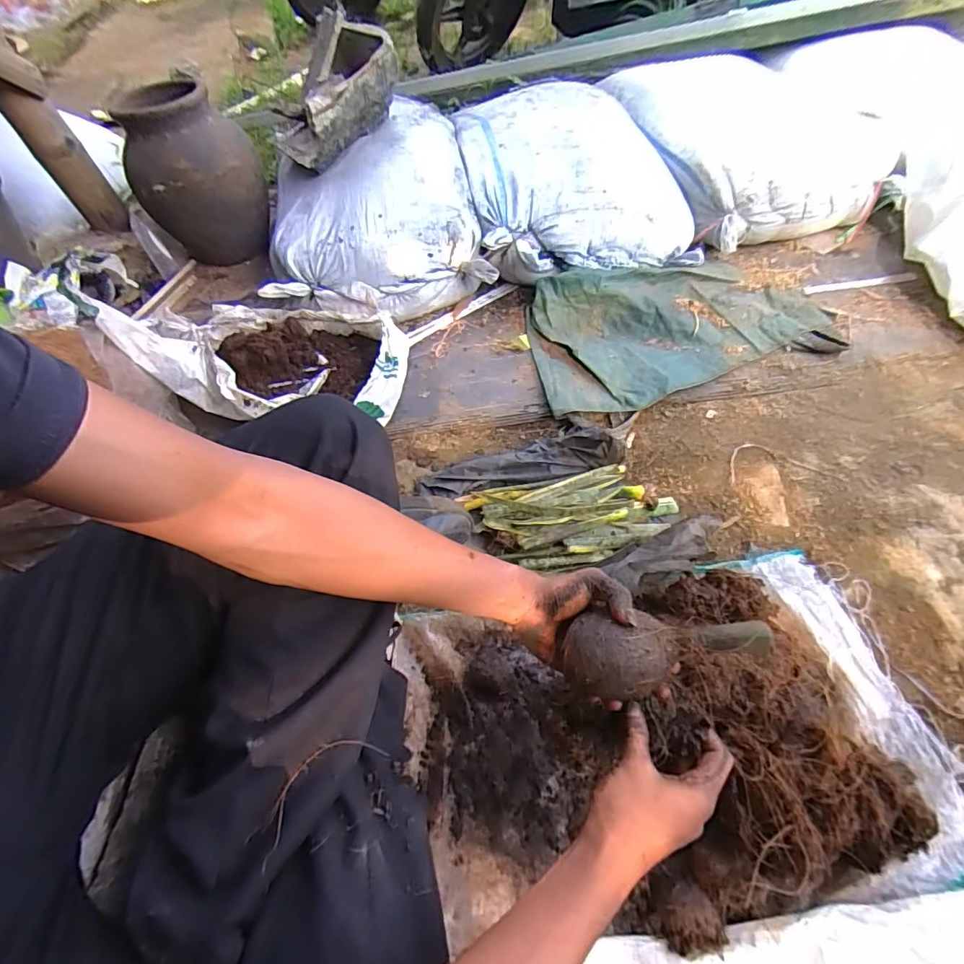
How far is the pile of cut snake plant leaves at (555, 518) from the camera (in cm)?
63.9
